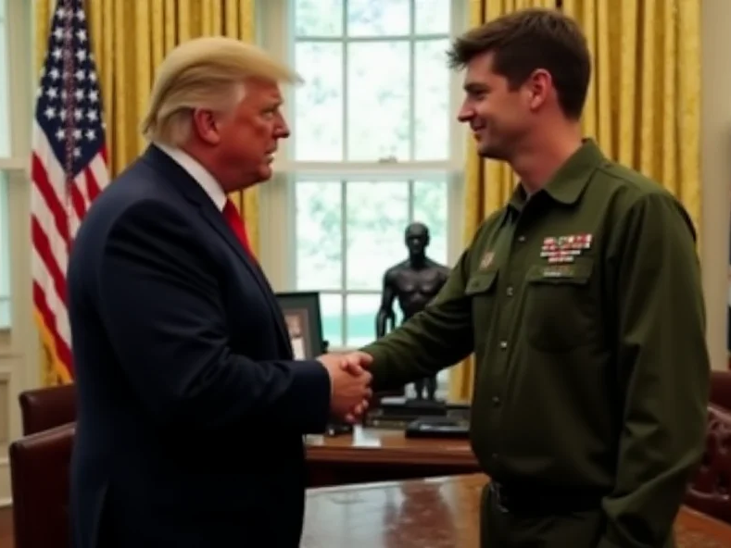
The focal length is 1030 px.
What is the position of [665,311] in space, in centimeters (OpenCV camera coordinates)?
(42, 5, 145)

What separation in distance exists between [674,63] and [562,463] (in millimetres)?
3248

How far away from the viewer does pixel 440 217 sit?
4.98 m

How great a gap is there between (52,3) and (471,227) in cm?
211

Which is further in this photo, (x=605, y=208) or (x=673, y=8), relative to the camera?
(x=673, y=8)

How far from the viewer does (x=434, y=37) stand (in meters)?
4.88

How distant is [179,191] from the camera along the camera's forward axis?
1.61m

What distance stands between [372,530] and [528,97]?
889 mm

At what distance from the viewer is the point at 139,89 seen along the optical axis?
457cm

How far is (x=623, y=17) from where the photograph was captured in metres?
4.37

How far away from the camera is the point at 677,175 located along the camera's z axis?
4.43 meters

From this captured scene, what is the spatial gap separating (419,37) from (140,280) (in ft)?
12.0

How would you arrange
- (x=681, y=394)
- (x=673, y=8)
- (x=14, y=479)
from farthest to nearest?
(x=673, y=8) → (x=14, y=479) → (x=681, y=394)

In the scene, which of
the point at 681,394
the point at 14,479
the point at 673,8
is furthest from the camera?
the point at 673,8

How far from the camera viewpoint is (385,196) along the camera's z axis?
500cm

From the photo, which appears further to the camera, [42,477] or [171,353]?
[42,477]

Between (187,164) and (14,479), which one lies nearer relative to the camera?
(187,164)

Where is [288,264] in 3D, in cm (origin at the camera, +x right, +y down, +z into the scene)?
(-38, -5, 502)

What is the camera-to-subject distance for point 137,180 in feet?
5.19

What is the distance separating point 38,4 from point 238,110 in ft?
10.6

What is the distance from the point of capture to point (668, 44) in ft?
14.3

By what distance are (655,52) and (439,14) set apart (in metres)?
1.06

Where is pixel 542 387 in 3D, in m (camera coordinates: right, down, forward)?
(0.27, 0.17, 1.56)
